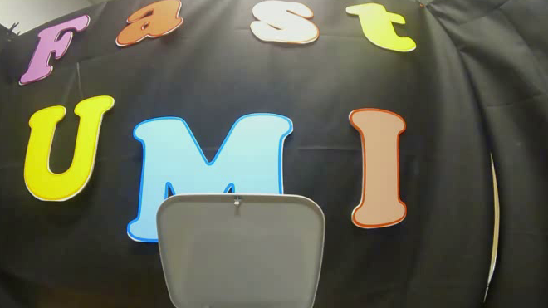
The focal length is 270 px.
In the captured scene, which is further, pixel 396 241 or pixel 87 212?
pixel 396 241

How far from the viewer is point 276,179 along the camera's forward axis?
1.770 feet

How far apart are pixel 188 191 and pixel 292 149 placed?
241 millimetres

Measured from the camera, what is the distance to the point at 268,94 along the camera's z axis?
61.2 cm

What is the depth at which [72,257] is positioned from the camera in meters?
0.481

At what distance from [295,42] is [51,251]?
0.922 meters

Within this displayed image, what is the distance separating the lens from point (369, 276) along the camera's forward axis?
56.2 centimetres

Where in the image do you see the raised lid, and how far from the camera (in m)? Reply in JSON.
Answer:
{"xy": [239, 257], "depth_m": 0.304}

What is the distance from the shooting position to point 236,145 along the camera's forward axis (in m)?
0.557

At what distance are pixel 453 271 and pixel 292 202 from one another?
0.584 m

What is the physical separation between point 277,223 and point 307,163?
27.6 cm

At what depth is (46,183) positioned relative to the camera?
0.508 m

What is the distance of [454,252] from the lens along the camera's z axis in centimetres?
54.0

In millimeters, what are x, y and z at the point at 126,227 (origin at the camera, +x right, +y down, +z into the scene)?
(-337, 177, 514)

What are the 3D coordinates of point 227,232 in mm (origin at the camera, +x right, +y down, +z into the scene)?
(-57, 107, 306)

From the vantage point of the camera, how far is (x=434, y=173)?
61.4 cm

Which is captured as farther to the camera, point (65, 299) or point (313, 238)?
point (65, 299)
